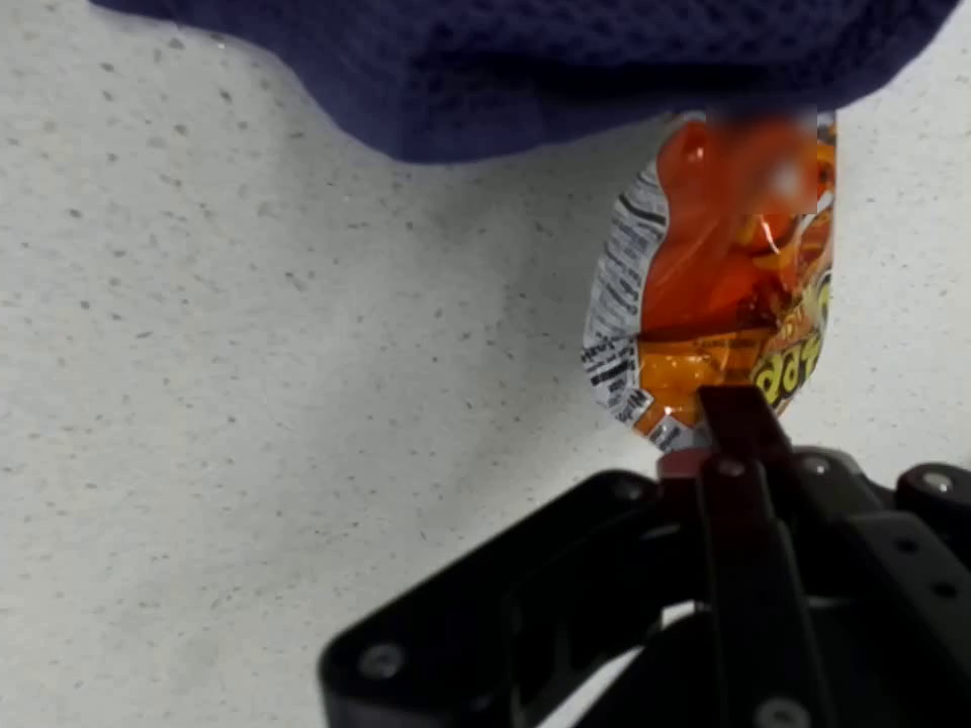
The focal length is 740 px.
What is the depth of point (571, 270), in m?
0.239
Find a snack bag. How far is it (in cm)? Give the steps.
Pixel: (709, 289)
Edges: (702, 444), (713, 120)
Size in the image = √((713 - 702)² + (444 - 120)²) = 324 px
Actual size ≈ 6.9 cm
Depth = focal length · actual size / size in the image = 740 · 6.9 / 324 = 15.8 cm
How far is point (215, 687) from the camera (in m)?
0.296
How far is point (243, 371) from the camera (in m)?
0.218
